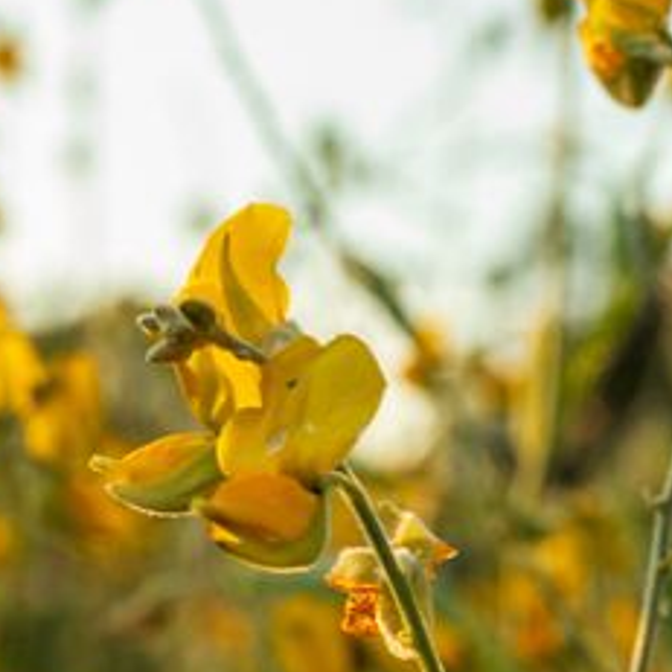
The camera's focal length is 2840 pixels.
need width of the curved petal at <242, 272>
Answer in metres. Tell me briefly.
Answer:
I'd estimate 0.010 meters.
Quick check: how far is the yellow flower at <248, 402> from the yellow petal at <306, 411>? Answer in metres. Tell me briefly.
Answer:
The distance is about 0.016 meters.
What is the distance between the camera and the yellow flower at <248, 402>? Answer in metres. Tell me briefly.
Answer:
It's roughly 0.314 meters from the lens.
